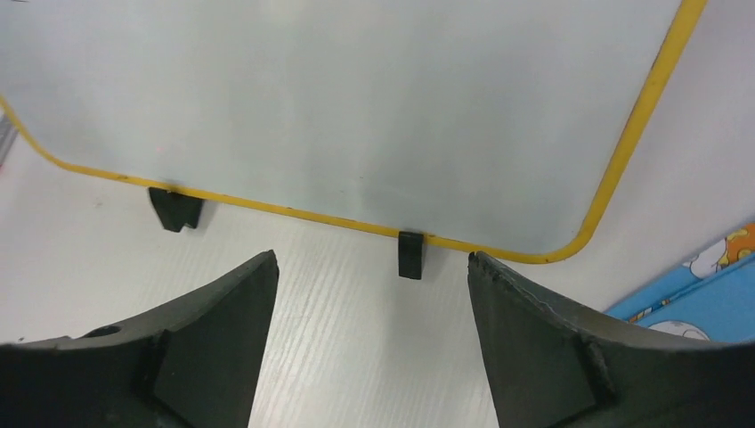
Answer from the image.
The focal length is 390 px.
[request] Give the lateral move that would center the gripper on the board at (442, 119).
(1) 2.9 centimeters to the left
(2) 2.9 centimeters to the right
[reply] (2) 2.9 centimeters to the right
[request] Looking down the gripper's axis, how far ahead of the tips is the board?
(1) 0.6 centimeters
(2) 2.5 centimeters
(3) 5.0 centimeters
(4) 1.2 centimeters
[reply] (3) 5.0 centimeters
